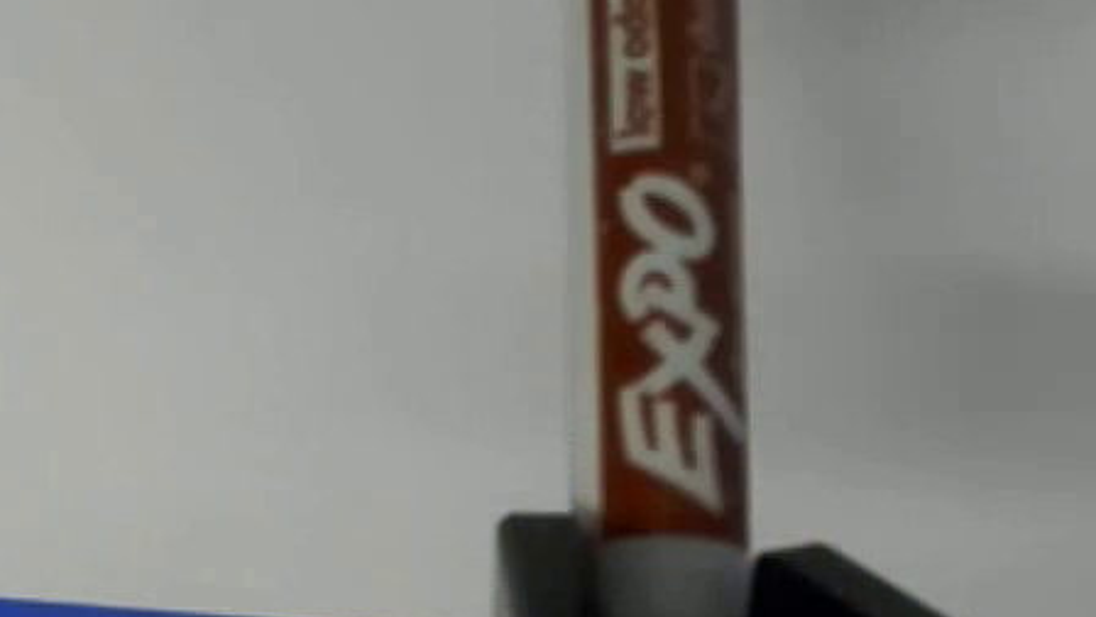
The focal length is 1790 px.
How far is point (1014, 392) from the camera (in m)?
0.296
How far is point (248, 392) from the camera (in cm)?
30.9
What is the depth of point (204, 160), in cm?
28.1
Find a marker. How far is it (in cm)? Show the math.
Location: (654, 206)
Edges: (574, 358), (743, 353)
Size in the image = sqrt((743 - 574)^2 + (358 - 353)^2) = 169 px
True size: about 1.6 cm
Depth = focal length * true size / size in the image = 1790 * 1.6 / 169 = 16.9 cm
